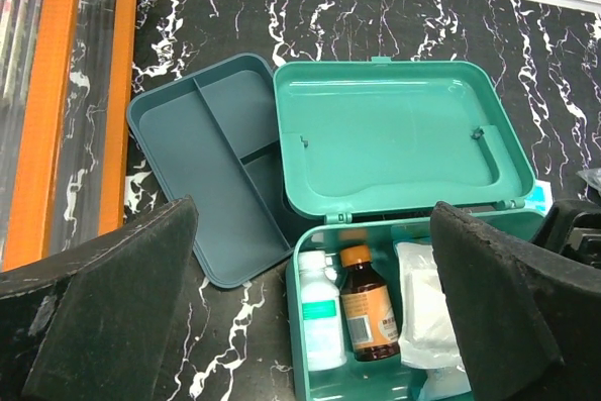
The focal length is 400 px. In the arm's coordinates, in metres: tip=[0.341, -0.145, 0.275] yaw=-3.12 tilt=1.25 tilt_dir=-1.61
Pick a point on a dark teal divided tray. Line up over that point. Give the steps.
Dark teal divided tray: at (207, 168)
Where the gripper would land: (268, 274)
Error right in the image ≈ -0.069 m
Error up in the image ≈ 0.105 m
Image right, in the arm's axes = (cos(yaw), sin(yaw)) = (cos(-3.12), sin(-3.12)) = (-1.000, -0.022)
Image up, in the arm's axes = (-sin(yaw), cos(yaw)) = (0.022, -1.000)
Move = error right × image right + error up × image up = -0.069 × (-1.000, -0.022) + 0.105 × (0.022, -1.000) = (0.071, -0.103) m
Target = tip + move = (0.341, -0.145) + (0.071, -0.103) = (0.412, -0.248) m
Length of the move = √(0.071² + (-0.103)²) = 0.125 m
Lined up before the move (within 0.02 m)? 0.125 ≥ 0.02, so no
